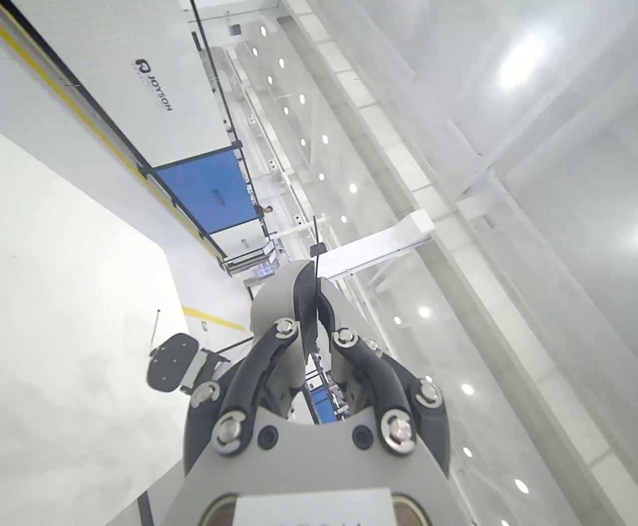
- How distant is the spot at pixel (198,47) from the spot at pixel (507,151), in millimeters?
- Roughly 3047 mm in a straight line.
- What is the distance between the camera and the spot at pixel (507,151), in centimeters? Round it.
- It's roughly 239 cm from the lens.
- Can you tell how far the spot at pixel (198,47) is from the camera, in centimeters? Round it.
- Depth: 157 cm.
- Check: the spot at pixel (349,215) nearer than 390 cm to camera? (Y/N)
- N
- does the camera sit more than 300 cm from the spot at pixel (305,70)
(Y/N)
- Y
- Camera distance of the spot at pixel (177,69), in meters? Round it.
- 1.63 m or so.
